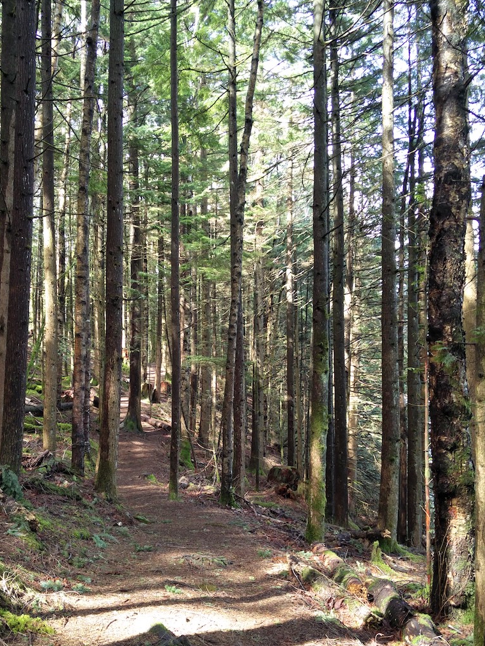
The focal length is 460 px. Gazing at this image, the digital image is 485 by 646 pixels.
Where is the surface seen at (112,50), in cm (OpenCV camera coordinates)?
(-262, -546, 953)

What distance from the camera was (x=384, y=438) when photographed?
10.6 meters

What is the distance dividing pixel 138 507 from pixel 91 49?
10378mm

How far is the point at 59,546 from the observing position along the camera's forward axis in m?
5.76

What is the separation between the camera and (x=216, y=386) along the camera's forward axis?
2476 cm

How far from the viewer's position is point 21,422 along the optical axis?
6.48 metres

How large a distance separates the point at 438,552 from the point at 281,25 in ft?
48.5

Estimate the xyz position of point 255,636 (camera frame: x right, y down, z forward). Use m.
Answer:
(0.13, 3.19, 4.57)

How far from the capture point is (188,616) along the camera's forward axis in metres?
4.55

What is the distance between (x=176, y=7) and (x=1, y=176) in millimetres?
6787

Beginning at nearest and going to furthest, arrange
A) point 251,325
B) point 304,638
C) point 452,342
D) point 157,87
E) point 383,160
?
point 304,638
point 452,342
point 383,160
point 157,87
point 251,325

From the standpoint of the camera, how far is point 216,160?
20998 mm

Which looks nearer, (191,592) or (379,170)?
(191,592)

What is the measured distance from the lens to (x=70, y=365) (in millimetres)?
25905

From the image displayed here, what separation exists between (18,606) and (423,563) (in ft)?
31.4

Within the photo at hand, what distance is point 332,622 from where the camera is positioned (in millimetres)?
5203

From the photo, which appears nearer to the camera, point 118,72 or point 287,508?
point 118,72

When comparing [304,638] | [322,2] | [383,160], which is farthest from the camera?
[383,160]

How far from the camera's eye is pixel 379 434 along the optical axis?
21.4m

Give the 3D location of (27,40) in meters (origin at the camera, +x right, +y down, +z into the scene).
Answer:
(-3.03, -3.98, 6.67)

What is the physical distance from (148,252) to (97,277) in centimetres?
269

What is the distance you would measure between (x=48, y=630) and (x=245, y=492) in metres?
12.4

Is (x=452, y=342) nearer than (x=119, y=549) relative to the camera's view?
Yes
